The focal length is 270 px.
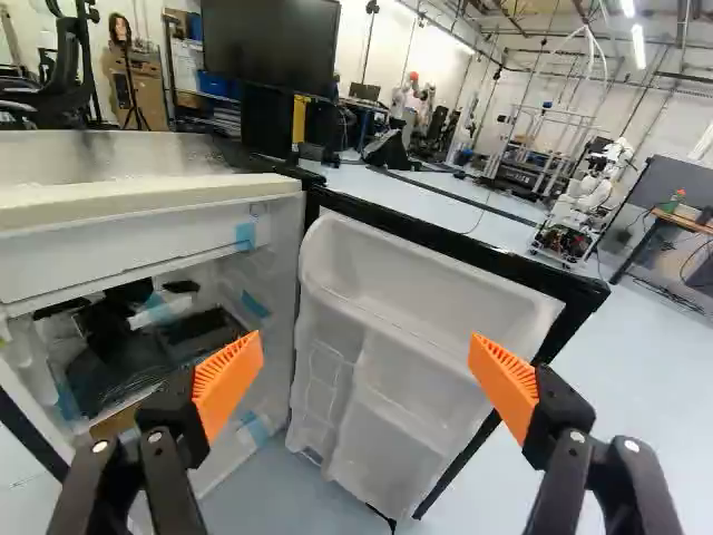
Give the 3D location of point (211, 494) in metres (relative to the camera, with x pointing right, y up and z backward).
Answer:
(-0.382, -0.527, -0.642)

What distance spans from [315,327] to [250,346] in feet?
1.121

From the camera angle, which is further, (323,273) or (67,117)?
(67,117)

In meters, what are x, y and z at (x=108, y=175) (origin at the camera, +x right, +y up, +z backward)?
(-0.317, 0.127, -0.319)

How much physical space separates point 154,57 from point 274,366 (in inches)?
190.02

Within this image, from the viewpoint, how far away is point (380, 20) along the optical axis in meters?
5.648

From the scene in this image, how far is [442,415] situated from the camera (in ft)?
1.474

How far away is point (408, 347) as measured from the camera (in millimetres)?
421

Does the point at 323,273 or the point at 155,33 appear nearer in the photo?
the point at 323,273

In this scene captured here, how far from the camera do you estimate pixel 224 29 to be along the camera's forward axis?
2.433 meters

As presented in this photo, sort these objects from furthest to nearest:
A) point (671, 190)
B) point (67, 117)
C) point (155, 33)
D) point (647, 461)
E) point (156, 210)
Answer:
point (155, 33) > point (671, 190) > point (67, 117) > point (156, 210) > point (647, 461)

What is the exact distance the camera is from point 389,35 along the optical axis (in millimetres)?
5980

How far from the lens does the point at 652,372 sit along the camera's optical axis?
155.8 centimetres

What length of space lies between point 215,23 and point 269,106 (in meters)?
0.946

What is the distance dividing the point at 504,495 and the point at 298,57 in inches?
130.79

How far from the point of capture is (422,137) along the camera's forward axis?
298.08 inches

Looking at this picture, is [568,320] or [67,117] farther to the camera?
[67,117]

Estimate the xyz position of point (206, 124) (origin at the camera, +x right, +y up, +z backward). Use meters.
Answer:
(-2.376, 2.291, -3.897)

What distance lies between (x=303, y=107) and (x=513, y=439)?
4978mm

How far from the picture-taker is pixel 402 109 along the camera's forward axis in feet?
17.170

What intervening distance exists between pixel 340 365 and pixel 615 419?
150.1 centimetres

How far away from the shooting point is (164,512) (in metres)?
0.078

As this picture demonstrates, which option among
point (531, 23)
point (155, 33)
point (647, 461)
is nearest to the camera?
point (647, 461)
